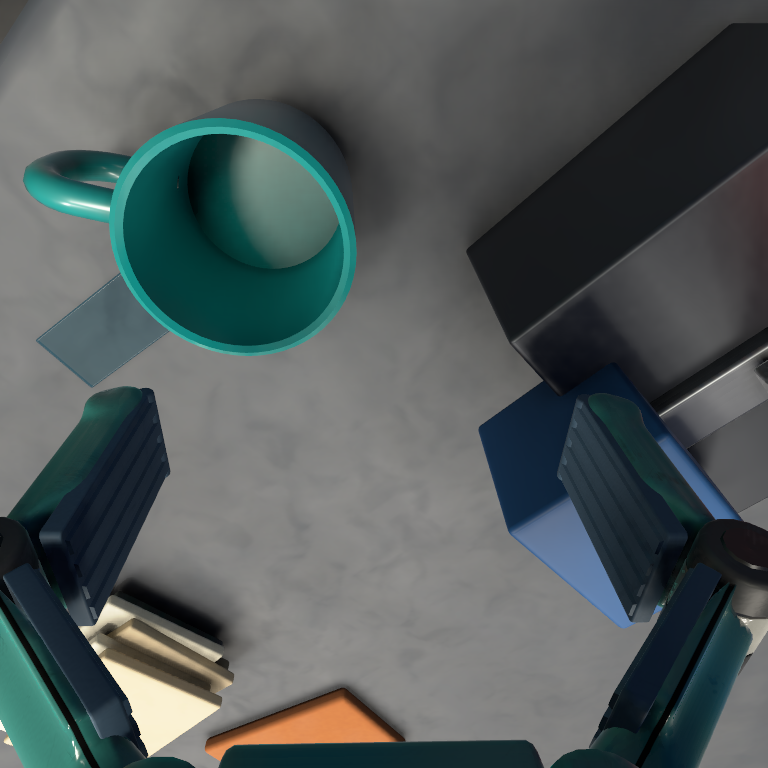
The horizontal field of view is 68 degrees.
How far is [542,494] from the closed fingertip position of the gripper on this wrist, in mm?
67

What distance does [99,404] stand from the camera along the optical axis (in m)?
0.12

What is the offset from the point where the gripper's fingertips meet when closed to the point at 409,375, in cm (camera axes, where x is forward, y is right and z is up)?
(15.7, 1.7, 1.6)

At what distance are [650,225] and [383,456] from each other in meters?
0.19

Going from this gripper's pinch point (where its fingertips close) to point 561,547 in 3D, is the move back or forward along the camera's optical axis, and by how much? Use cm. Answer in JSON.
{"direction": "forward", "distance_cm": 4.0}

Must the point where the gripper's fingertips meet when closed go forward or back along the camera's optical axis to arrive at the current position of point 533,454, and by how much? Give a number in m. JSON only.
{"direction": "forward", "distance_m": 0.050}

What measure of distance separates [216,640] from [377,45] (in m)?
0.38

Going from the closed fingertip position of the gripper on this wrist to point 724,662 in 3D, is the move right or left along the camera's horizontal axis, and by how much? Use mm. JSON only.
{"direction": "right", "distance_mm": 54}

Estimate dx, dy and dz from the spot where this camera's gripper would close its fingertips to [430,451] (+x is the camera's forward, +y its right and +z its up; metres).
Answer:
(0.184, 0.030, -0.027)

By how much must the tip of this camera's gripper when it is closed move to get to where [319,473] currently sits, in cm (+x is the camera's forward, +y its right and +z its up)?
(19.0, -3.3, -4.0)

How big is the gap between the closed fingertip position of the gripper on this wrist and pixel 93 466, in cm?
5.9

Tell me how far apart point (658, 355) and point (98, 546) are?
0.558 feet

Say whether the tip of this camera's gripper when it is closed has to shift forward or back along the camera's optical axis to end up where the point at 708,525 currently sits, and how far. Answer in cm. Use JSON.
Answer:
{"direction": "back", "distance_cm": 4.0}

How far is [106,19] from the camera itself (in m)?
0.21

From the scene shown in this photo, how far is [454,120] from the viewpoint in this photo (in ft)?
0.75

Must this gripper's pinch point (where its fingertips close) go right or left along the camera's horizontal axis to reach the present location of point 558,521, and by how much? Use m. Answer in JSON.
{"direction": "right", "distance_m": 0.056}

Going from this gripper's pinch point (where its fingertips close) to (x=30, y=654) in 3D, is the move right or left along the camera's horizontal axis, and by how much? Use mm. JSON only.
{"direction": "left", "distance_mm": 42}

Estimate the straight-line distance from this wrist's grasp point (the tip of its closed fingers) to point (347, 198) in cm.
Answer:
8.5

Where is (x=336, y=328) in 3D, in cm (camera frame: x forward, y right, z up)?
(27.7, -2.3, 2.7)

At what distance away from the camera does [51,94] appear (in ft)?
0.72
